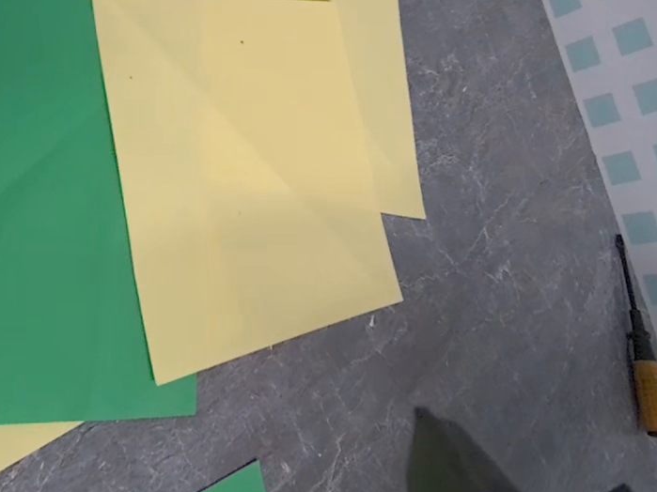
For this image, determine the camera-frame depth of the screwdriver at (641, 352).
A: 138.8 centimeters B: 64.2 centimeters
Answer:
B
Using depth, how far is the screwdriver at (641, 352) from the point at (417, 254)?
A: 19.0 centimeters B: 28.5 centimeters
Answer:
B
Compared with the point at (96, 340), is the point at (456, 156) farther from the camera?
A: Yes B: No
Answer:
A
